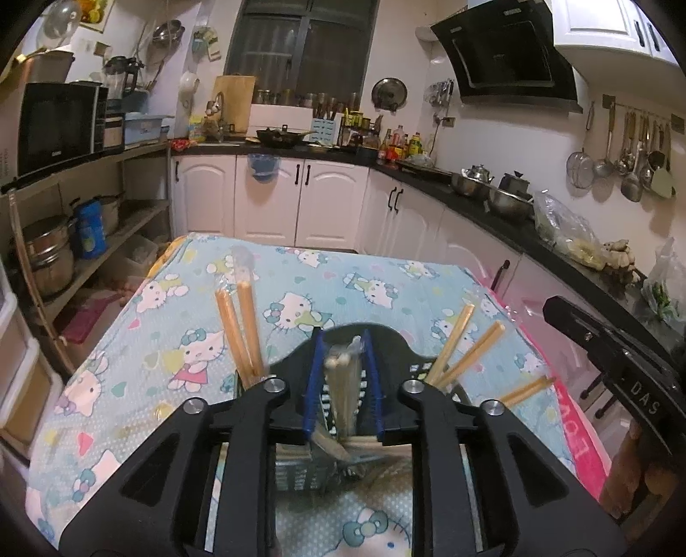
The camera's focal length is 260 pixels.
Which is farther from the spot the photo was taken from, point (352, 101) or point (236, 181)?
Point (352, 101)
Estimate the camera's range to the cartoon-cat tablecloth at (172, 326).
Around 13.1 inches
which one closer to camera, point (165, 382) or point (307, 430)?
Point (307, 430)
